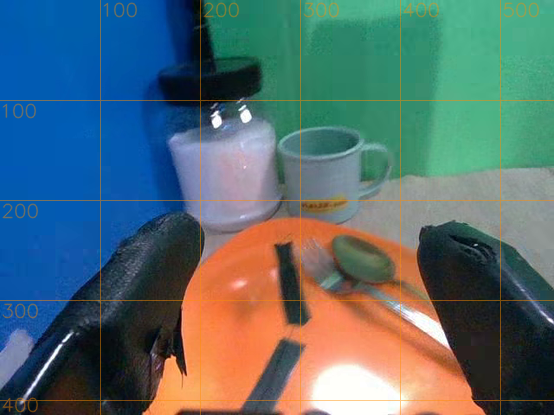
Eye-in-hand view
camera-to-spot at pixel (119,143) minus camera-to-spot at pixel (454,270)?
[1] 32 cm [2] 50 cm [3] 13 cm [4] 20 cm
4
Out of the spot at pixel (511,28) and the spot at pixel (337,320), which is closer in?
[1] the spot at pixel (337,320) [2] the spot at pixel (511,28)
1
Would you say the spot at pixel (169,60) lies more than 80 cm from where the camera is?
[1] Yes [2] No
2
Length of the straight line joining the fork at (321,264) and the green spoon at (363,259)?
4 cm
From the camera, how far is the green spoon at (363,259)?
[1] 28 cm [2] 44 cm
1
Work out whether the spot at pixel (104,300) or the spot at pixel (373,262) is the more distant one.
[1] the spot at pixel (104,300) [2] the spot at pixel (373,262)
2
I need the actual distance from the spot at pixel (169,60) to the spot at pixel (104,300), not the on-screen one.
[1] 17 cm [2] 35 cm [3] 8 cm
2
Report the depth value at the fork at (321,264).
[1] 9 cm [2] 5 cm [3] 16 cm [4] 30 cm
4
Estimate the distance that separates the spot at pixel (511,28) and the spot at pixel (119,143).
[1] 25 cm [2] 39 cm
2
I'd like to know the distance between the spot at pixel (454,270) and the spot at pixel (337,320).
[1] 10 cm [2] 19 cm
2
